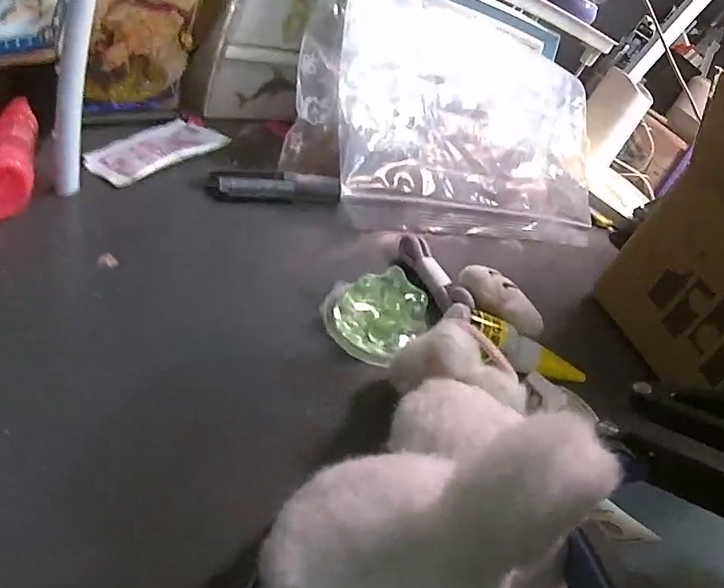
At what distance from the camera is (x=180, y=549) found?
0.375ft

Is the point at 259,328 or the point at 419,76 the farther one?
the point at 419,76

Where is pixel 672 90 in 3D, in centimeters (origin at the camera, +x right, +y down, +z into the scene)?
(41.8, -32.2, 54.6)

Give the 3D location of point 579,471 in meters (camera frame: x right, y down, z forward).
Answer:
(0.037, 0.029, 0.072)

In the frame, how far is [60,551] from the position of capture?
0.333 ft

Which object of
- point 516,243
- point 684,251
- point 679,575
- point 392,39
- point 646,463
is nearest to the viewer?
point 646,463

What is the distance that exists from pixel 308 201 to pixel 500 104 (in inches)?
5.98

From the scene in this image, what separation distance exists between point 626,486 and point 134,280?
232 mm

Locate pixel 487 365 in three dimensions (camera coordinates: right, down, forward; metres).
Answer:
(0.039, 0.022, 0.145)

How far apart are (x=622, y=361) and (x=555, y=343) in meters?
0.053

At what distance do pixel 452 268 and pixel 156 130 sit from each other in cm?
20.6

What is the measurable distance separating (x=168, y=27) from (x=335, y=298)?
0.216 m

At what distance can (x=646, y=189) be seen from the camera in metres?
0.564

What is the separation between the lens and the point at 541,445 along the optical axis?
2.89 inches

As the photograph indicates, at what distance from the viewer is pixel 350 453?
0.155 m

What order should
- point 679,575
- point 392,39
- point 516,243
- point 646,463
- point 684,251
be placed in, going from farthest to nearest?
1. point 516,243
2. point 392,39
3. point 684,251
4. point 679,575
5. point 646,463

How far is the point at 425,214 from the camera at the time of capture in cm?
27.8

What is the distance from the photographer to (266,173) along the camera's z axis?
0.834 ft

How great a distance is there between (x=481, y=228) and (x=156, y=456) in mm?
234

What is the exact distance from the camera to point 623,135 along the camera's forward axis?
1.526 feet

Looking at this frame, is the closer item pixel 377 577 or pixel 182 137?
pixel 377 577

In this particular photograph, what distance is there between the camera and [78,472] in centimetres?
12.1

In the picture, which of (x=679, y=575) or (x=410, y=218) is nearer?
(x=679, y=575)
